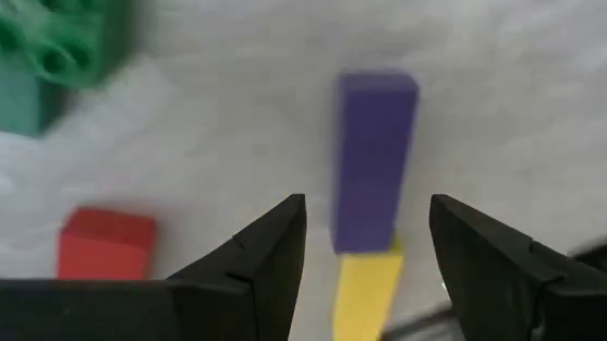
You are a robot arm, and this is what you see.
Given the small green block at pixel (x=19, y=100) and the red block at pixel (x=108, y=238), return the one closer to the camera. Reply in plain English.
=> Pretty sure it's the small green block.
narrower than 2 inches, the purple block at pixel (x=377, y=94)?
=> Yes.
